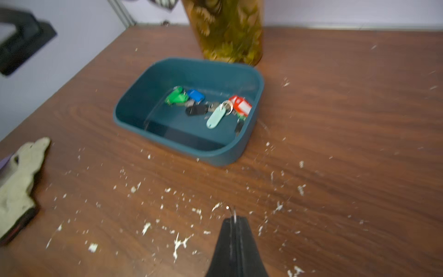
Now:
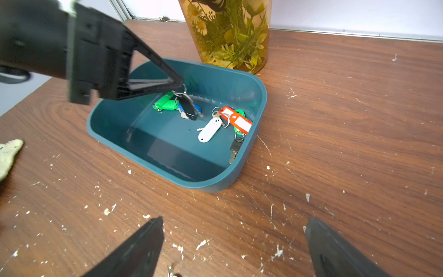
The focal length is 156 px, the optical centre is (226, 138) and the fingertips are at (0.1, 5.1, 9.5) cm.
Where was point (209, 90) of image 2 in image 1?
[213, 84]
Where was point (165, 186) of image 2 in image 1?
[181, 165]
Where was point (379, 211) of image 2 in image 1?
[359, 170]
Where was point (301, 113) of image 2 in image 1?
[294, 98]
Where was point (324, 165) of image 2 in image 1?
[314, 138]
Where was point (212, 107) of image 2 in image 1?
[216, 98]
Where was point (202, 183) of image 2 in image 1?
[212, 152]
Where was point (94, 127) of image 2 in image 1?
[119, 117]
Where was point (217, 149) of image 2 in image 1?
[223, 132]
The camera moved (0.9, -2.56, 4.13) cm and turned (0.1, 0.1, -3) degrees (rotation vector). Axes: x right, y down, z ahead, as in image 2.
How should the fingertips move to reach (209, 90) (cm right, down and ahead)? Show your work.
Same point in image 1: (213, 84)
Lens distortion: small
With the camera's turn undone = (213, 84) rotated by (-0.1, -0.1, 3) degrees = (216, 84)
Disparity in x = 216 - 209 = 7 px, too small to triangulate
Estimated depth: about 28.1 cm
Right of the camera: about -3.1 cm
Down from the camera: about -8.0 cm
Offset = (right, down, depth) - fingertips = (-3.1, -8.0, 28.1) - (0.1, 5.1, 9.5) = (-3.2, -13.1, 18.6) cm
Between the fingers? no
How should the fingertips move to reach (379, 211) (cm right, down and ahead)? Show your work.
Same point in image 1: (359, 170)
Lens distortion: small, but non-square pixels can throw off triangulation
Estimated depth: about 17.4 cm
Right of the camera: about 17.1 cm
Down from the camera: about 7.6 cm
Offset = (right, down, depth) - fingertips = (17.1, 7.6, 17.4) - (0.1, 5.1, 9.5) = (17.0, 2.5, 7.9) cm
Between the fingers? no
